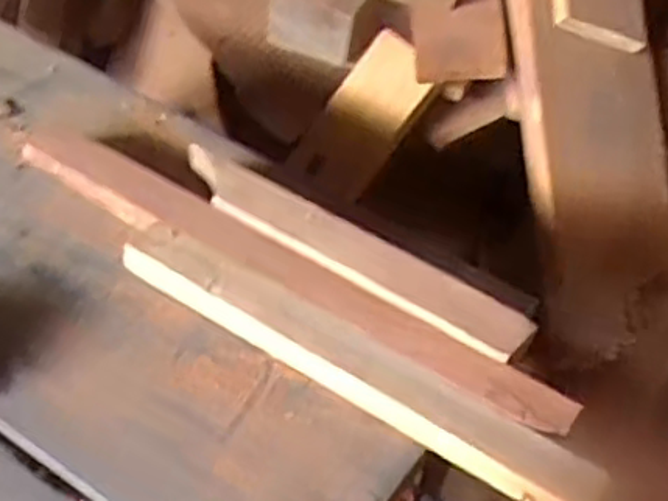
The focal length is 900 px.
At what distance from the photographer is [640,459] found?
110.2cm

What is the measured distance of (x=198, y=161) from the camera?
90.5cm

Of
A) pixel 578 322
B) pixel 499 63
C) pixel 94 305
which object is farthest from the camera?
pixel 499 63

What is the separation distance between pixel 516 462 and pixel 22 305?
1.457 feet

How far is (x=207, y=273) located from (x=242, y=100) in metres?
0.63

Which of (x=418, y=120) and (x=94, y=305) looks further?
(x=418, y=120)

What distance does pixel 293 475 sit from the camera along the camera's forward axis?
2.277 feet

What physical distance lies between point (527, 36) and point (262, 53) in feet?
1.35

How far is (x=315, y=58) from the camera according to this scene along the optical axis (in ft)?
4.24

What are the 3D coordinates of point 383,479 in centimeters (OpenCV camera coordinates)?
(3.9, 17.7, 69.2)

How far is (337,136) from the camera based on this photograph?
131.0cm

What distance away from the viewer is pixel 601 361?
3.380 feet

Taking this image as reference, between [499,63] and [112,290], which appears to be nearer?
[112,290]

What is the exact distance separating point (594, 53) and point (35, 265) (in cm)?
73.0

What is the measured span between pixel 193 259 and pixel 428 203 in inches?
23.10

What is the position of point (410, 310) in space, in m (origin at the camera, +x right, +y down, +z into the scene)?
(0.066, 0.052, 0.776)

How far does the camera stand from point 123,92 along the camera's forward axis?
3.376 ft

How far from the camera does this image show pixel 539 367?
3.433 ft

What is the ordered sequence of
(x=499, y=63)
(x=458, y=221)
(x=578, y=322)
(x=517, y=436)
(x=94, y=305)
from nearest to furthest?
(x=517, y=436)
(x=94, y=305)
(x=578, y=322)
(x=499, y=63)
(x=458, y=221)

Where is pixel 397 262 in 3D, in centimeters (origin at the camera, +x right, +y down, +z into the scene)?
(5.7, 1.0, 80.0)

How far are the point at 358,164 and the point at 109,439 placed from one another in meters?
0.70

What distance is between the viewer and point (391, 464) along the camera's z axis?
70.1 centimetres

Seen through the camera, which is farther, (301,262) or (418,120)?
(418,120)
